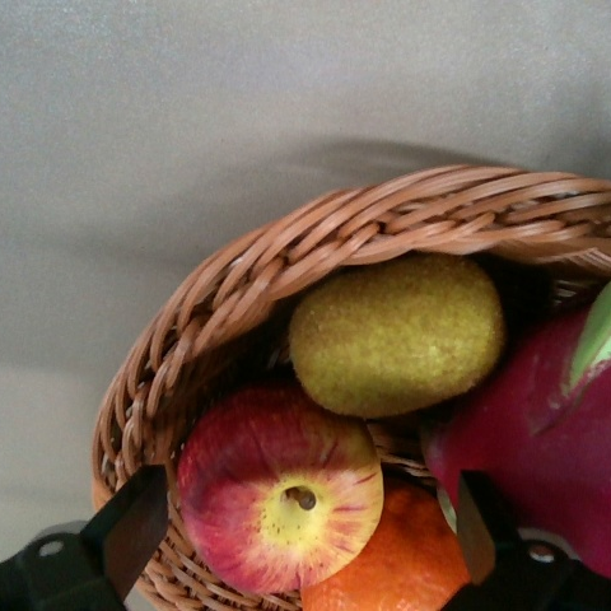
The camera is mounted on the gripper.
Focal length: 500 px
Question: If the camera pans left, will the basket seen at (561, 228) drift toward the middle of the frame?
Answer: no

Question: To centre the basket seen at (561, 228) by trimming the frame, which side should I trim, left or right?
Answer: left

